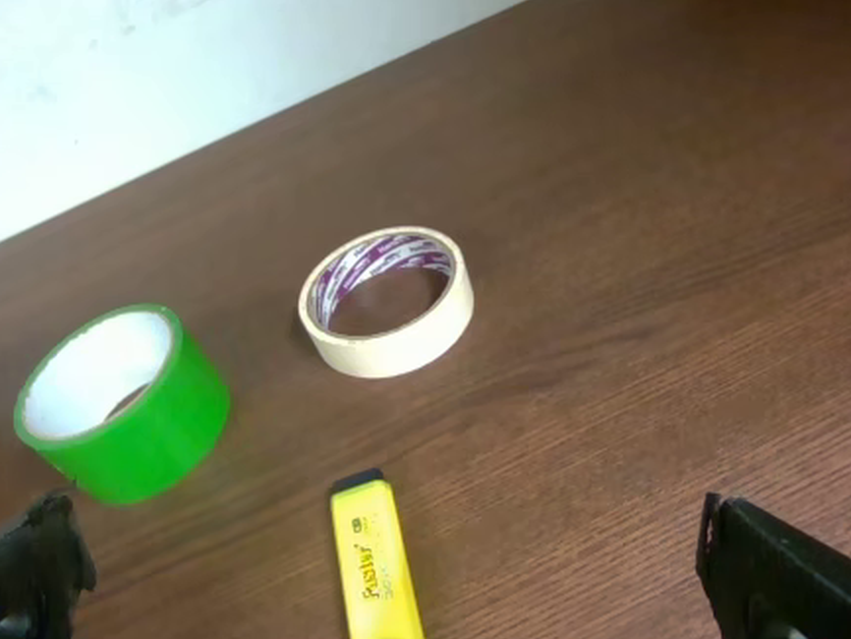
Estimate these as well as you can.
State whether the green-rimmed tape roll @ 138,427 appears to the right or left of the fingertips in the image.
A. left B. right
A

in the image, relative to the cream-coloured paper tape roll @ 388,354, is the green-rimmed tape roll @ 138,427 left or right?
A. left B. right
A

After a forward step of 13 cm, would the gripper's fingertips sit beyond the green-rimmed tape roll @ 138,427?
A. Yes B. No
B

